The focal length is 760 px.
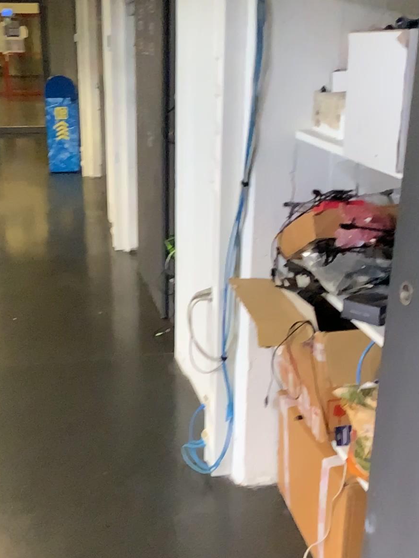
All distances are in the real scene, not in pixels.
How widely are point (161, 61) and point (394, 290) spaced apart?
256 cm

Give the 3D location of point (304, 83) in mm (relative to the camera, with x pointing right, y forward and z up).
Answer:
(283, 2320, 583)

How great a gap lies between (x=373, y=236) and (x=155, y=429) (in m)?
1.37

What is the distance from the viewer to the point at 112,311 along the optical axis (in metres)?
4.47

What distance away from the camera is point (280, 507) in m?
2.62

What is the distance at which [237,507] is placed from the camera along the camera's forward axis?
261 centimetres

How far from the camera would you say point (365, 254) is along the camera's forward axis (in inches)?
83.3

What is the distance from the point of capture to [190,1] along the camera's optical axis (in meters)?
2.38

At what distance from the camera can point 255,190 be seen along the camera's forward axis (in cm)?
244

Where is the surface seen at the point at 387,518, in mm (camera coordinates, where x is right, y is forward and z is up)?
(384, 1648, -519)

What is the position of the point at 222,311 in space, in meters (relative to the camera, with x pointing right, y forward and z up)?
(0.04, 2.59, -0.11)

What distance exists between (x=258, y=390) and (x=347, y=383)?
71 centimetres

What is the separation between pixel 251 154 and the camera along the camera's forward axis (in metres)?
2.42

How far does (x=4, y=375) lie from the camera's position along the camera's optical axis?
141 inches

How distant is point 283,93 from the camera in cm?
233

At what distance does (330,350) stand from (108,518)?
3.38 ft
